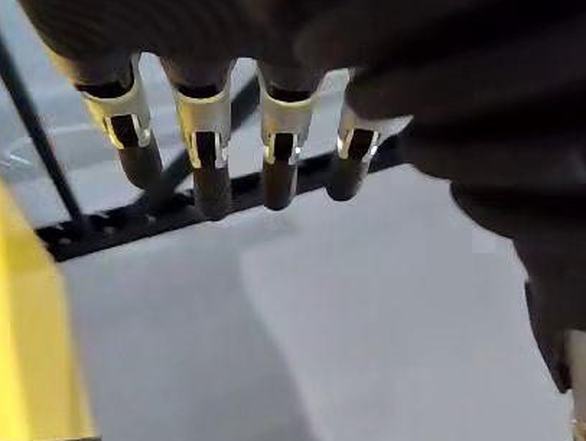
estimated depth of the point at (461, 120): 6.5 centimeters
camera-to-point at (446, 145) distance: 7.0 centimeters
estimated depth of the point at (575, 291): 7.3 centimeters
